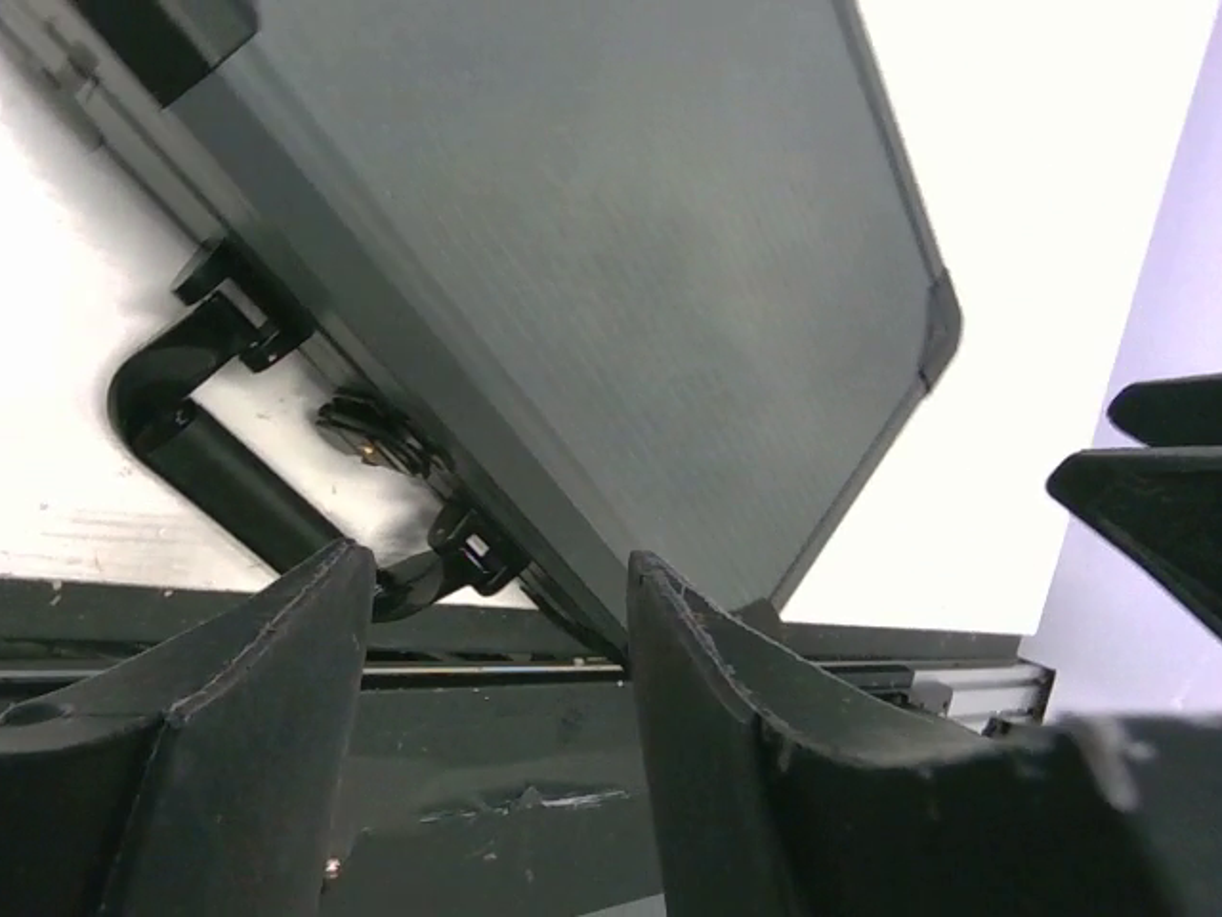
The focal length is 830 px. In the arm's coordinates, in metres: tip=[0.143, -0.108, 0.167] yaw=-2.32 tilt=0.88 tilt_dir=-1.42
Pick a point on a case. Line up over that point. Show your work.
Case: pixel (560, 209)
Spot straight below the gripper: (237, 432)
Error right in the picture ≈ 0.066 m
Error up in the picture ≈ 0.067 m
Picture right, in the arm's axes = (cos(yaw), sin(yaw)) = (cos(-2.32), sin(-2.32)) = (-0.681, -0.732)
Picture up, in the arm's axes = (-sin(yaw), cos(yaw)) = (0.732, -0.681)
Move = error right · picture right + error up · picture up = 0.066 · (-0.681, -0.732) + 0.067 · (0.732, -0.681) = (0.004, -0.094) m
Target = tip + move = (0.143, -0.108) + (0.004, -0.094) = (0.147, -0.202) m
Length of the move = √(0.004² + (-0.094)²) = 0.094 m
Lined up before moving (within 0.02 m)? 0.094 ≥ 0.02, so no
